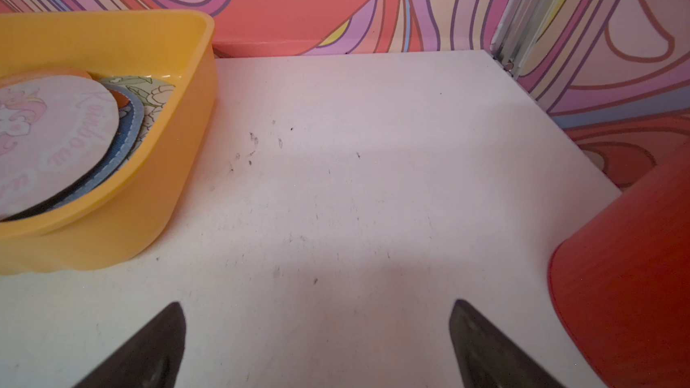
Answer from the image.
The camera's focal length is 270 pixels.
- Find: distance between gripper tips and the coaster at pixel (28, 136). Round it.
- 28 cm.
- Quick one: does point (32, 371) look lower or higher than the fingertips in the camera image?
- Lower.
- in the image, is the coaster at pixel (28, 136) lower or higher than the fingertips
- Higher.
